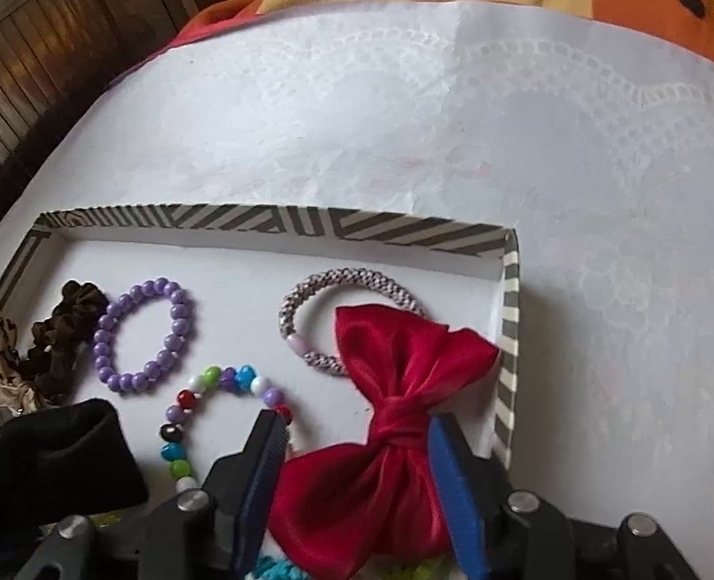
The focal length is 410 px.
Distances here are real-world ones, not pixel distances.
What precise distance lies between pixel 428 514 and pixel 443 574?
0.032 meters

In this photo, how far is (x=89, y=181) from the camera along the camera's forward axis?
308 mm

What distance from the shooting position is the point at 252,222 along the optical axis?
7.87 inches

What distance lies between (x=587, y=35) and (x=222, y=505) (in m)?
0.285

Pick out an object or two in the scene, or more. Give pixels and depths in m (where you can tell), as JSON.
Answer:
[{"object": "striped box", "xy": [509, 342], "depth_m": 0.139}, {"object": "pink braided band", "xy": [303, 304]}, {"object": "red bow", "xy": [390, 429], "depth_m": 0.135}]

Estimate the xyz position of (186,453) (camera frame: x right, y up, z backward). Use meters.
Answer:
(-0.078, -0.074, -0.165)

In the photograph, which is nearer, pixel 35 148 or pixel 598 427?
pixel 598 427

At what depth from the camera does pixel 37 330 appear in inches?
7.68

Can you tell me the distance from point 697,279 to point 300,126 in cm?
24.0

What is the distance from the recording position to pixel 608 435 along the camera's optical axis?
0.458 feet

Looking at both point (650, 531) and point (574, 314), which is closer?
point (650, 531)

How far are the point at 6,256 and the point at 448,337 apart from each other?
1.322 ft

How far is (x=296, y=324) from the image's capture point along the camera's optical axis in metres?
0.191

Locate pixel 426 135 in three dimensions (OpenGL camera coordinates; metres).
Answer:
(0.037, 0.083, -0.209)

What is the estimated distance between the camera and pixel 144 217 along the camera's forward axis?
22.1 centimetres

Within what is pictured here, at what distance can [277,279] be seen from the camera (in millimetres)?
207

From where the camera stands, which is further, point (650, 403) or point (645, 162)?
point (645, 162)

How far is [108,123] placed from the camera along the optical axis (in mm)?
333
